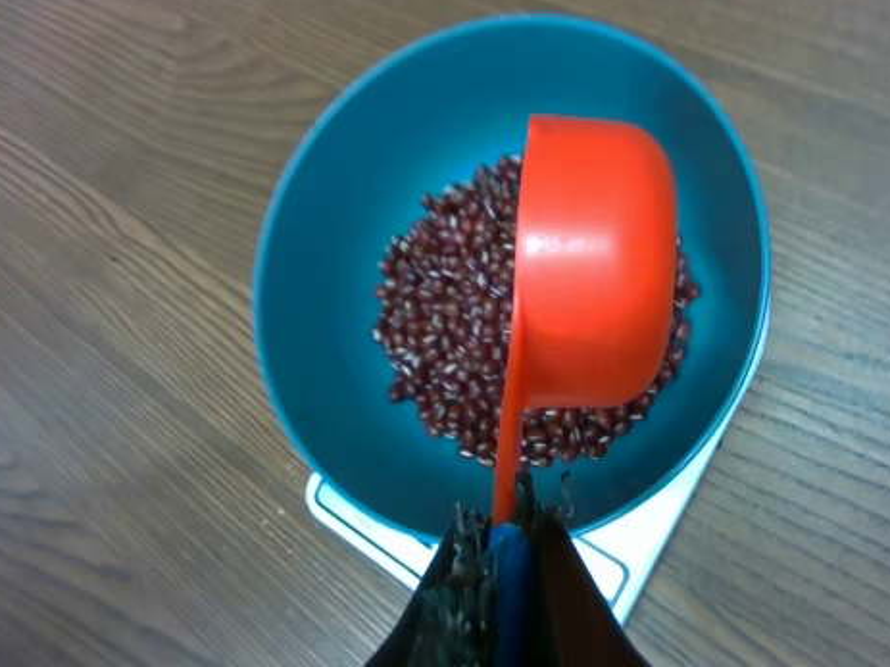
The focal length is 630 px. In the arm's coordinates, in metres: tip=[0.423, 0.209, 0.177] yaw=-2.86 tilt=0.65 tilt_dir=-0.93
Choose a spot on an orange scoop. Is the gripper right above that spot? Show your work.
Orange scoop: at (596, 202)
Going straight down, the gripper lands at: (607, 491)
Offset right in the picture: about 0.011 m
Offset up in the picture: about 0.056 m
Picture right, in the arm's axes = (cos(yaw), sin(yaw)) = (cos(-2.86), sin(-2.86)) = (-0.961, -0.278)
Picture up, in the arm's axes = (-sin(yaw), cos(yaw)) = (0.278, -0.961)
Move = offset right * picture right + offset up * picture up = 0.011 * (-0.961, -0.278) + 0.056 * (0.278, -0.961) = (0.005, -0.057) m
Goal = tip + move = (0.423, 0.209) + (0.005, -0.057) = (0.428, 0.152) m
Distance to move = sqrt(0.005^2 + (-0.057)^2) = 0.057 m
Lined up (within 0.02 m)? 0.057 >= 0.02, so no
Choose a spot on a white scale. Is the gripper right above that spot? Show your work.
White scale: at (621, 544)
Going straight down, the gripper lands at: (607, 491)
Offset right in the picture: about -0.004 m
Offset up in the picture: about -0.027 m
Picture right, in the arm's axes = (cos(yaw), sin(yaw)) = (cos(-2.86), sin(-2.86)) = (-0.961, -0.278)
Picture up, in the arm's axes = (-sin(yaw), cos(yaw)) = (0.278, -0.961)
Move = offset right * picture right + offset up * picture up = -0.004 * (-0.961, -0.278) + (-0.027) * (0.278, -0.961) = (-0.004, 0.027) m
Goal = tip + move = (0.423, 0.209) + (-0.004, 0.027) = (0.419, 0.236) m
Distance to move = sqrt((-0.004)^2 + 0.027^2) = 0.027 m
Lined up (within 0.02 m)? 0.027 >= 0.02, so no
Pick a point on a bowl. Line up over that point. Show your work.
Bowl: at (425, 120)
Going straight down, the gripper lands at: (607, 491)
Offset right in the picture: about -0.069 m
Offset up in the picture: about 0.133 m
Picture right, in the arm's axes = (cos(yaw), sin(yaw)) = (cos(-2.86), sin(-2.86)) = (-0.961, -0.278)
Picture up, in the arm's axes = (-sin(yaw), cos(yaw)) = (0.278, -0.961)
Move = offset right * picture right + offset up * picture up = -0.069 * (-0.961, -0.278) + 0.133 * (0.278, -0.961) = (0.103, -0.109) m
Goal = tip + move = (0.423, 0.209) + (0.103, -0.109) = (0.526, 0.100) m
Distance to move = sqrt(0.103^2 + (-0.109)^2) = 0.150 m
Already lined up (within 0.02 m)? 0.150 >= 0.02, so no
